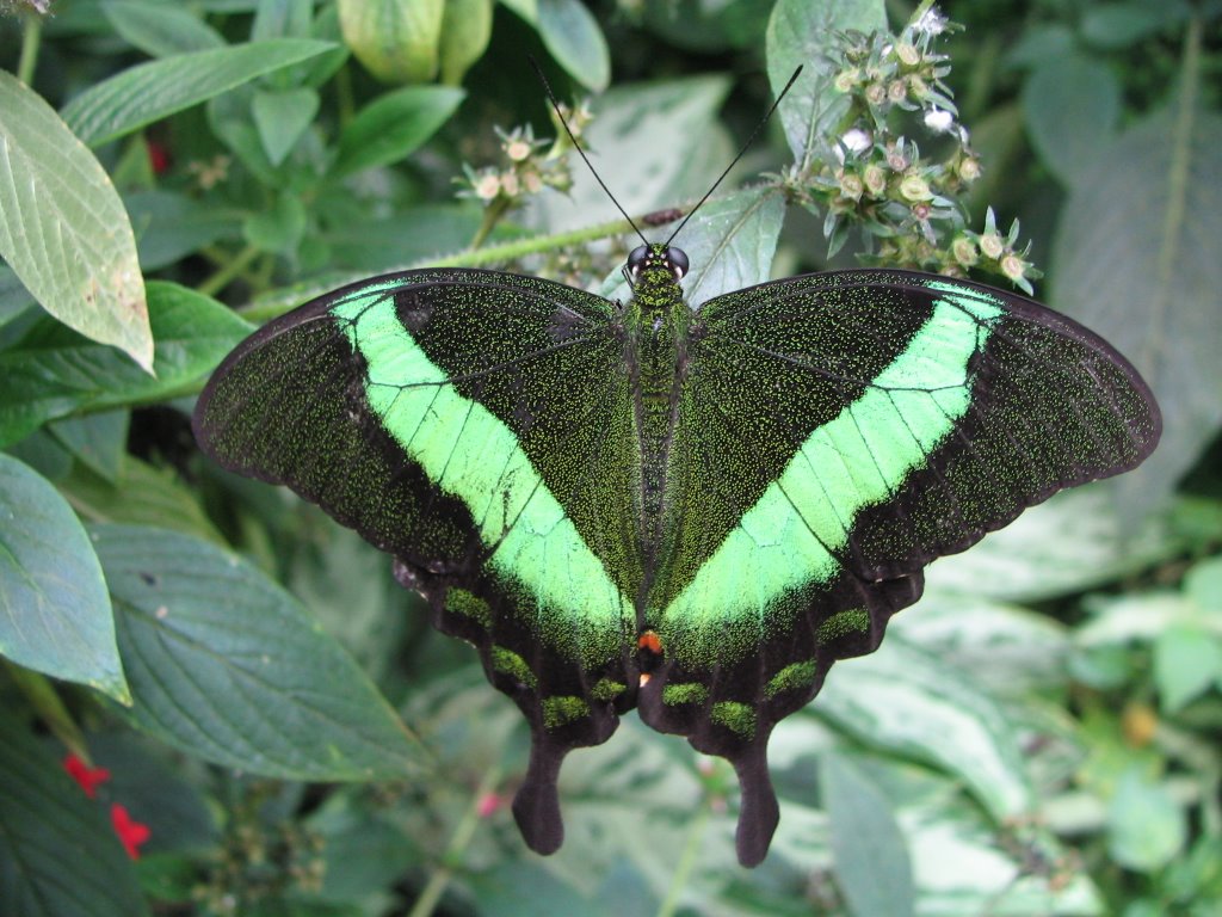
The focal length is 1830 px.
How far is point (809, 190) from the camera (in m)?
0.183
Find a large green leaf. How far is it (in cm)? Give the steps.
Pixel: (242, 665)
Opposite edges: (93, 536), (403, 775)
Size in the image = √((403 − 93)² + (775 − 536)²) = 391 px
Real size ≈ 4.2 cm
Distance = focal length × real size ÷ size in the image = 1830 × 4.2 ÷ 391 = 19.7 cm
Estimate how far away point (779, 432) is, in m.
0.188
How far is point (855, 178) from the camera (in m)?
0.177
